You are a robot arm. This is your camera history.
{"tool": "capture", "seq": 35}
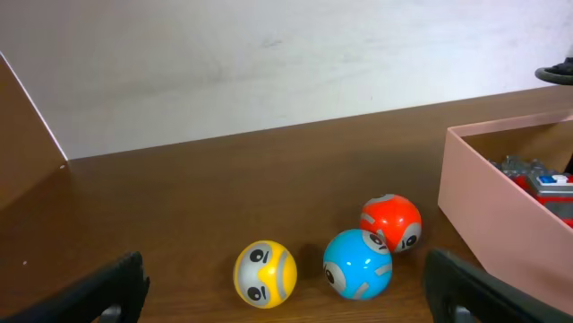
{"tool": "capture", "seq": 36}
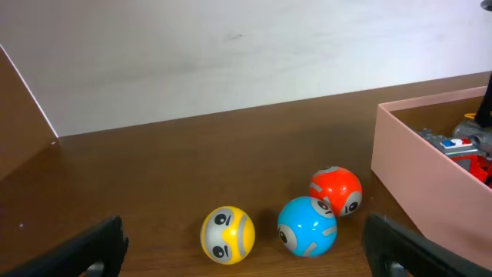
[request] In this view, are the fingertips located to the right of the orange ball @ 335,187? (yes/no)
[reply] No.
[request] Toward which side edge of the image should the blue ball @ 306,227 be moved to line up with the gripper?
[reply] left
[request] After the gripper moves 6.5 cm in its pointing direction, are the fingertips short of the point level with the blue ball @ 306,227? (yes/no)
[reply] Yes.
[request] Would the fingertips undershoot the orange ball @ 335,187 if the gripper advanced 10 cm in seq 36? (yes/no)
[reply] Yes.
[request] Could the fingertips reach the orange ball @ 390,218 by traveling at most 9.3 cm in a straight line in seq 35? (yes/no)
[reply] No.
